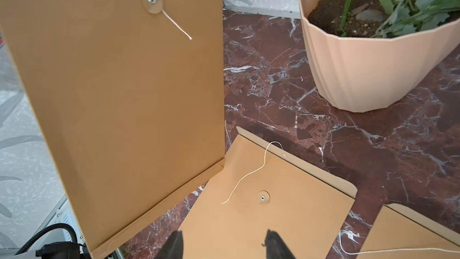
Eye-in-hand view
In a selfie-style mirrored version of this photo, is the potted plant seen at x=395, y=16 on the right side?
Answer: No.
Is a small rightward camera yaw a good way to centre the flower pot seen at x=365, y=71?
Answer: Yes.
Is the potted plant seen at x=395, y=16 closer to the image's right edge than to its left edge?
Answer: Yes.
